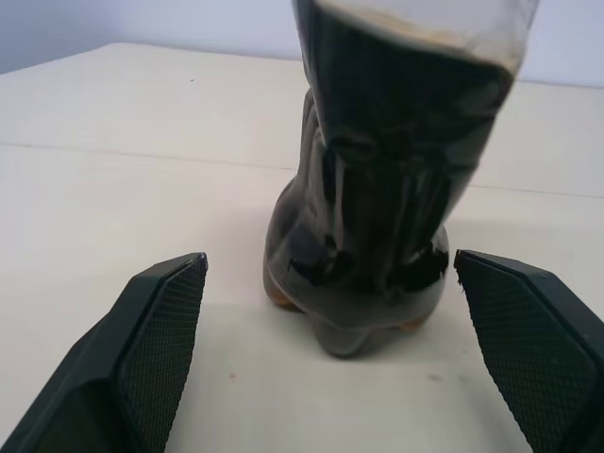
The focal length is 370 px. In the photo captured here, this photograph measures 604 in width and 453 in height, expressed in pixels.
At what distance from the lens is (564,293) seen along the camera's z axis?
2.77 inches

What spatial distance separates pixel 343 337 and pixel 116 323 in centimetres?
6.0

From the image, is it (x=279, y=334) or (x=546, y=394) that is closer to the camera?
(x=546, y=394)

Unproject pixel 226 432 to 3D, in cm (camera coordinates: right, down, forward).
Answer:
(-1.7, 4.7, 8.5)

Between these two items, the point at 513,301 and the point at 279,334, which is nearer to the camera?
the point at 513,301

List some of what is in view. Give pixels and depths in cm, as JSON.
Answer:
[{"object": "dark drink", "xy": [377, 180], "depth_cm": 6.9}]

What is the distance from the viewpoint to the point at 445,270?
0.406ft

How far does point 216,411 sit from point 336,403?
3.0 centimetres

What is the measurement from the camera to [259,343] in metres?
0.109

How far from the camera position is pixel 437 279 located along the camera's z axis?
9.6cm

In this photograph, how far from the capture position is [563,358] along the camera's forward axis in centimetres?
6.3

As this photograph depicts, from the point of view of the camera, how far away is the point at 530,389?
0.070m

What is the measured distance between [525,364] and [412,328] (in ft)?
0.137

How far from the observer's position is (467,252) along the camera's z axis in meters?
0.097

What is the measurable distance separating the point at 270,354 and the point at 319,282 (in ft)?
0.098

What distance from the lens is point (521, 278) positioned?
2.97 inches

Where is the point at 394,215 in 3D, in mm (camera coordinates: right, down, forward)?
(18, -3, 74)

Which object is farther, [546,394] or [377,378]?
[377,378]
